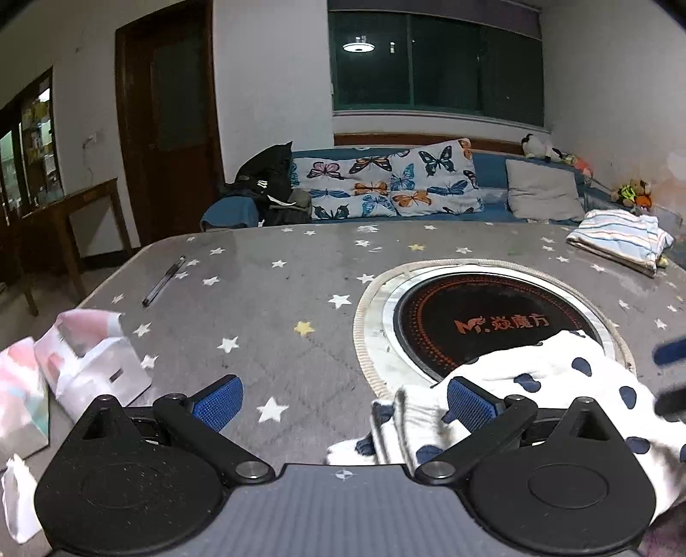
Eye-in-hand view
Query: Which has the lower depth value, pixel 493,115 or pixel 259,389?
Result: Pixel 259,389
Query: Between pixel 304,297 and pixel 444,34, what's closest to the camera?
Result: Pixel 304,297
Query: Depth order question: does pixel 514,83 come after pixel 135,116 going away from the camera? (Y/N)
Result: Y
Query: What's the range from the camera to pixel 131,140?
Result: 1.84 metres
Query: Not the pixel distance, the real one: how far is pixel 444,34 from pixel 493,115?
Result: 0.90 metres
